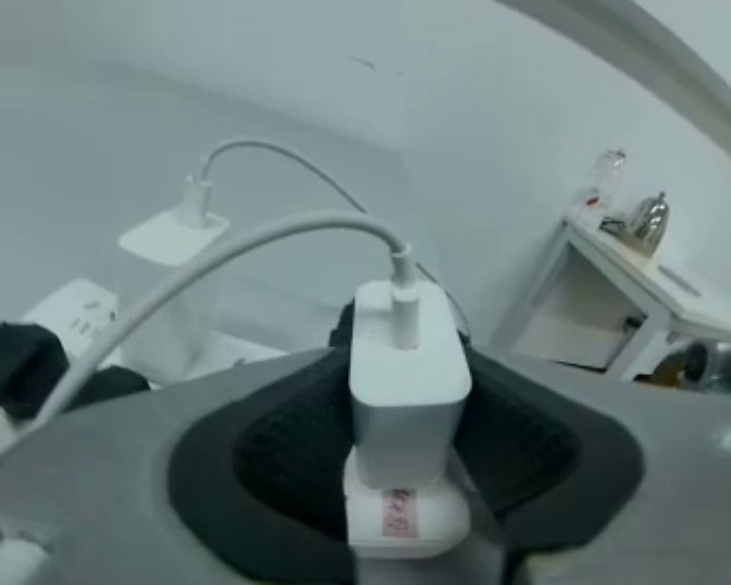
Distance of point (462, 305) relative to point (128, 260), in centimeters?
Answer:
It comes to 128.3 cm.
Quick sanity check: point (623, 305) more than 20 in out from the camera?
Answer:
yes
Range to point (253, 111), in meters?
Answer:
It's roughly 0.787 m from the lens.
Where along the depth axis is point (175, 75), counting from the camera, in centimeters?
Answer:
85.3 cm from the camera.
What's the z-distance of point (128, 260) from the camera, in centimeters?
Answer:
Approximately 10.8 cm.
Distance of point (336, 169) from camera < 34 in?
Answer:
yes
